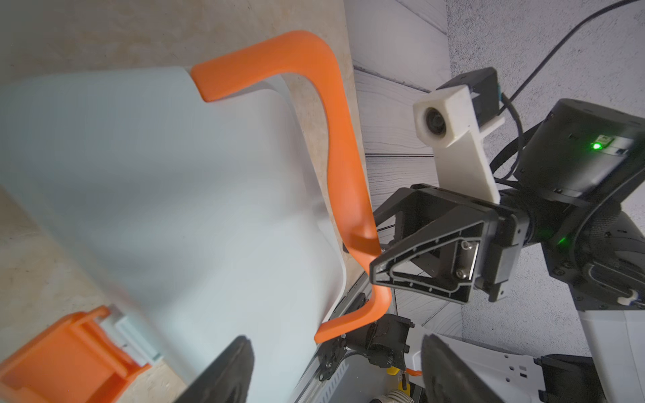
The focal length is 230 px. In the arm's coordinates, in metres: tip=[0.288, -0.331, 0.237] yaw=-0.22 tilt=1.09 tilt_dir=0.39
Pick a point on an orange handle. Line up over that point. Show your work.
Orange handle: pixel (296, 52)
Spot straight below the gripper: (237, 307)
Gap right in the image: about -0.002 m
Gap up in the image: about 0.124 m
Image right, in the arm's axes = (cos(yaw), sin(yaw)) = (cos(-0.22), sin(-0.22)) = (0.976, -0.218)
Image up, in the arm's axes = (-sin(yaw), cos(yaw)) = (0.218, 0.976)
Move = gap right * image right + gap up * image up = -0.002 * (0.976, -0.218) + 0.124 * (0.218, 0.976) = (0.025, 0.121) m
Target = tip + move = (0.288, -0.331) + (0.025, 0.121) = (0.313, -0.210) m
Length of the move = sqrt(0.025^2 + 0.121^2) = 0.124 m
Lined up before the move (within 0.02 m)? 0.124 >= 0.02, so no
